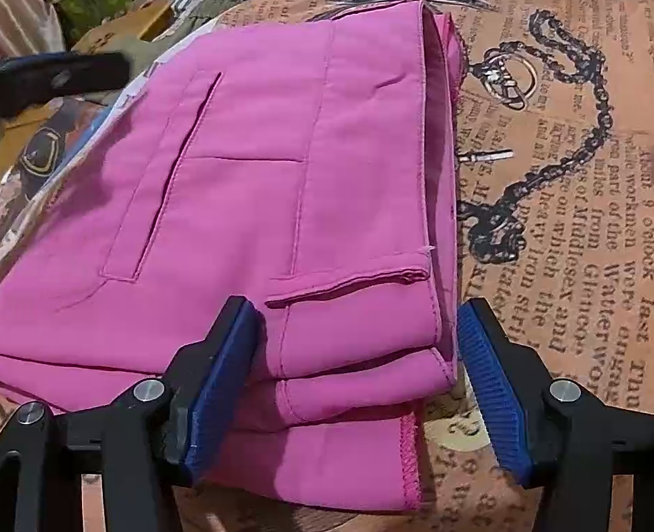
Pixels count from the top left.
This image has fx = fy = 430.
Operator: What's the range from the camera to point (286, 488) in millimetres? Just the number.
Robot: 102
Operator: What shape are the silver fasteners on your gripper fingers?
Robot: The silver fasteners are round.
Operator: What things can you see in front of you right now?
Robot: I can see a folded pink garment, a brown printed cloth with text and chain designs, and my gripper's black and blue fingers.
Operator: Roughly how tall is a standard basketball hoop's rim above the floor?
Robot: About 3 metres (10 feet).
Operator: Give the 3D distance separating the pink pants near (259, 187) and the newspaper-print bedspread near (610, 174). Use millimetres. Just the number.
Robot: 162
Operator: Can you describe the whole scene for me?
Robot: A pink garment with visible seams lies folded on a brown fabric printed with newspaper-style text and a dark chain. Two black gripper fingers with blue pads reach in from the bottom, one on each side of the garment's lower part. More printed patterns in other colours show in the upper left.
